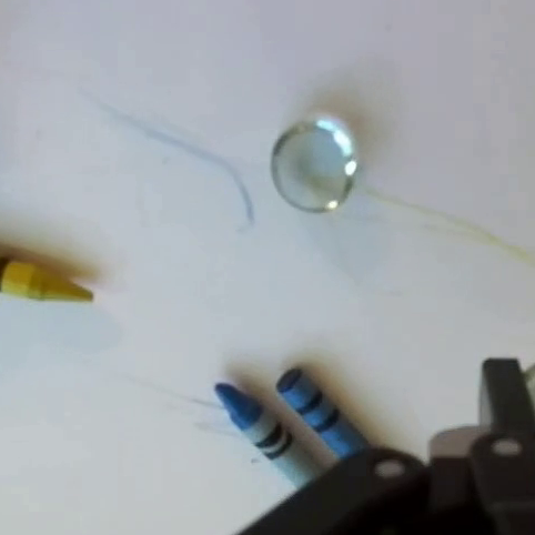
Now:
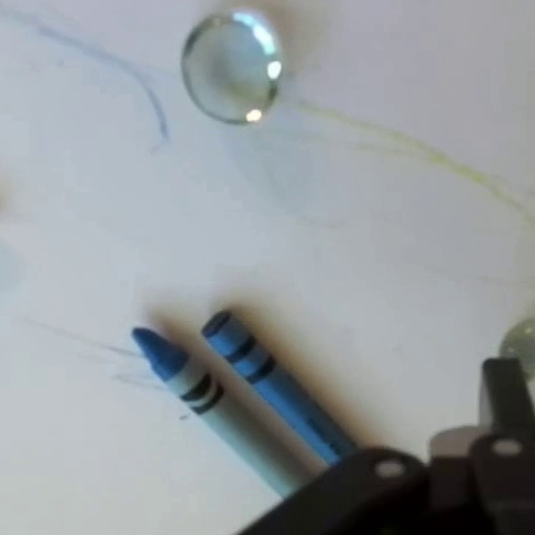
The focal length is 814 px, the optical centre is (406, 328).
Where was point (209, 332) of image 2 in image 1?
[283, 387]
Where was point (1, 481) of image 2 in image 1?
[90, 516]
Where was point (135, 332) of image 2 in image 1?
[218, 387]
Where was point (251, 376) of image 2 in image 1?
[318, 426]
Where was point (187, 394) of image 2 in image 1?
[261, 442]
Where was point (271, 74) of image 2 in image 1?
[348, 172]
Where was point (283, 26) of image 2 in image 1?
[358, 130]
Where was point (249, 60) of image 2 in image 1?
[329, 160]
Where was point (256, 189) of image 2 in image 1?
[329, 264]
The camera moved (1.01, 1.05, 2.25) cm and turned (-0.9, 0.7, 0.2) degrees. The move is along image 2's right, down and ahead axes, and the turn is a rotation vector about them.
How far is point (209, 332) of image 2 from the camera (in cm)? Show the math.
In image 1: (283, 387)
Lens distortion: small
Without the rotation = (283, 387) rotated by (0.9, -0.7, -0.2) degrees = (273, 375)
Parallax in x = 273 - 209 = 64 px
Pixels from centre = 273 - 406 = -133 px
Depth = (focal length * move right - pixels from centre * move ahead) / parallax = (814 * 1.01 - (-133) * 2.25) / 64 = (822.14 - (-299.25)) / 64 = 1121.39 / 64 = 17.5 cm
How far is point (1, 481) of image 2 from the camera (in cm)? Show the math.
In image 1: (90, 516)
Lens distortion: small
Without the rotation = (90, 516) rotated by (0.9, -0.7, -0.2) degrees = (80, 505)
Parallax in x = 80 - 1 = 79 px
Pixels from centre = 80 - 406 = -326 px
Depth = (focal length * move right - pixels from centre * move ahead) / parallax = (814 * 1.01 - (-326) * 2.25) / 79 = (822.14 - (-733.5)) / 79 = 1555.64 / 79 = 19.7 cm
